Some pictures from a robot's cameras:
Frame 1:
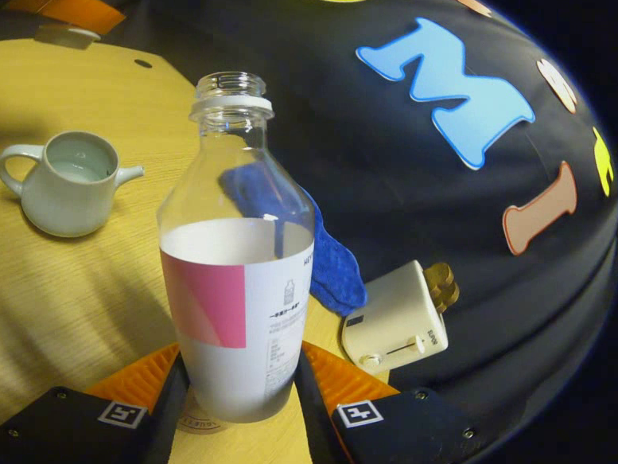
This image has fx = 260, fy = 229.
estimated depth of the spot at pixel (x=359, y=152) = 45.4 centimeters
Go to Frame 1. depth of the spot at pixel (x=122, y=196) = 21.0 centimeters
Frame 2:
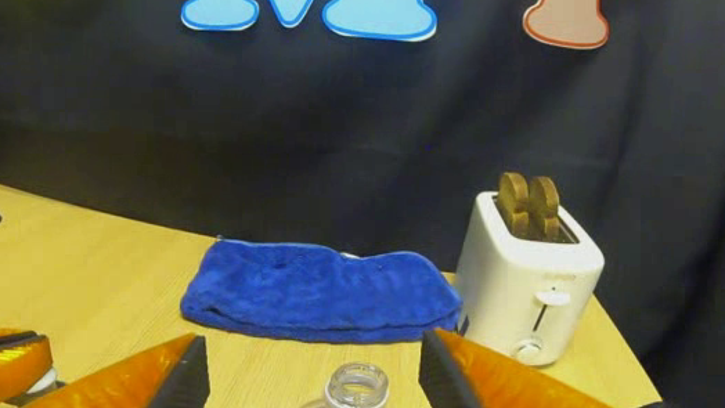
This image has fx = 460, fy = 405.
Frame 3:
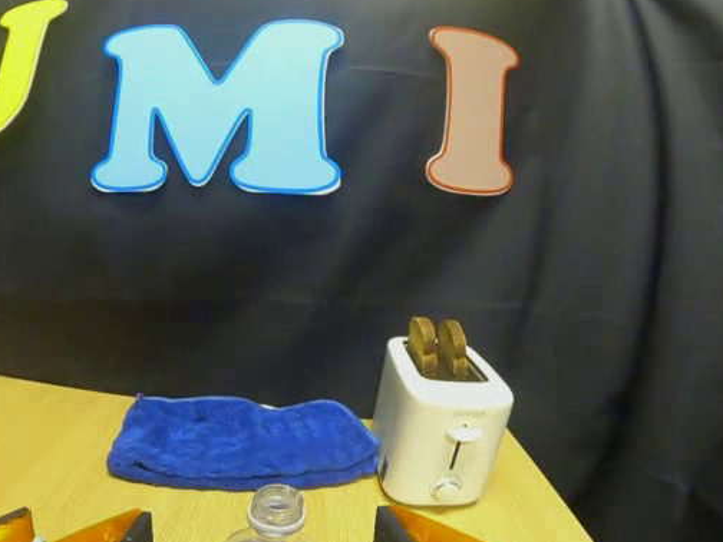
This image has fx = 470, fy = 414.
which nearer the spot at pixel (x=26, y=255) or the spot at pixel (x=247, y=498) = The spot at pixel (x=247, y=498)
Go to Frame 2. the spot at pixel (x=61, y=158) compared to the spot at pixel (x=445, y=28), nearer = The spot at pixel (x=445, y=28)
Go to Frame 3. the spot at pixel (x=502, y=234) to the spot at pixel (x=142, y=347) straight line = 54.1 centimeters
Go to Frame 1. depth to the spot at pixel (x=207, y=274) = 6.7 centimeters
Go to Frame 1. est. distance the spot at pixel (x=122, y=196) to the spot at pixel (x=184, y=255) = 21.7 centimeters
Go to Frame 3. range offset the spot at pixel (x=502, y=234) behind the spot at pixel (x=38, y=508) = 32.4 centimeters
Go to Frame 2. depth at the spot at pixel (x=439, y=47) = 51.0 centimeters
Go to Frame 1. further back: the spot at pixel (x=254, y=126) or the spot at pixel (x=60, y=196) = The spot at pixel (x=60, y=196)
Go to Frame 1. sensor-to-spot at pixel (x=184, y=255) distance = 6.7 centimeters
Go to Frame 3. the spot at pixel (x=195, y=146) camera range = 55.2 centimeters
